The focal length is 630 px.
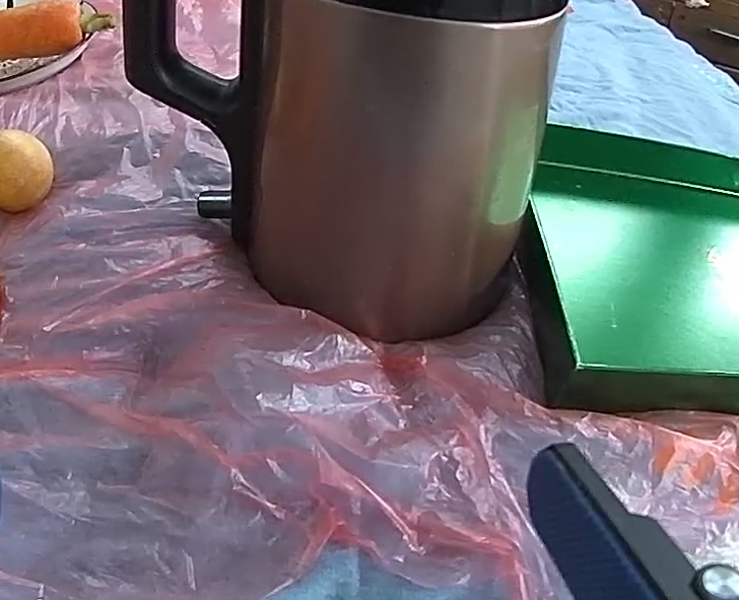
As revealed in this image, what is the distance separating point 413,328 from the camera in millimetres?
299

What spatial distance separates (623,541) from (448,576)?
0.144m

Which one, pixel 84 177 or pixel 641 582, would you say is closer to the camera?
pixel 641 582

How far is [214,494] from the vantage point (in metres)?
0.217

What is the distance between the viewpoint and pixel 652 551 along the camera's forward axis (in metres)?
0.080

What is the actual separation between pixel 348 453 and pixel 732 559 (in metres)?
0.177

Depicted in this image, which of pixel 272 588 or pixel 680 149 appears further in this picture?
pixel 680 149

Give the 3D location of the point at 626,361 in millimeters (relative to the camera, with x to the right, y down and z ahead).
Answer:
(134, 33, 304)

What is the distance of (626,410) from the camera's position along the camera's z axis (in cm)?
27.1

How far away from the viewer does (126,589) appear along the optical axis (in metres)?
0.191

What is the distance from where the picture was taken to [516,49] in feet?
0.704

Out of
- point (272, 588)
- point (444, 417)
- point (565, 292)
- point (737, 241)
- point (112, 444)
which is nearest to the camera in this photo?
point (272, 588)

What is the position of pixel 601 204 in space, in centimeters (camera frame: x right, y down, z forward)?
(16.0, -6.2, 40.2)

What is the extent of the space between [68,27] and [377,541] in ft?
1.502

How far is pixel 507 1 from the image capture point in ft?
0.656

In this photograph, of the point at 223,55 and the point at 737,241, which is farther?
the point at 223,55

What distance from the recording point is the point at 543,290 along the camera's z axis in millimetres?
304

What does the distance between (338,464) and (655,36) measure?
2.587ft

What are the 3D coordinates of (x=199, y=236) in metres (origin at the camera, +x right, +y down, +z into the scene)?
(-0.091, -0.034, 0.324)

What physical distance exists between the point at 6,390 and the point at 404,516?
17.4 centimetres

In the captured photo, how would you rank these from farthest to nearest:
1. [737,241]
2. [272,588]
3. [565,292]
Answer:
[737,241] > [565,292] > [272,588]

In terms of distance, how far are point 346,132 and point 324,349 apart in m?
0.093

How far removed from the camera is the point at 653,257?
0.368 meters
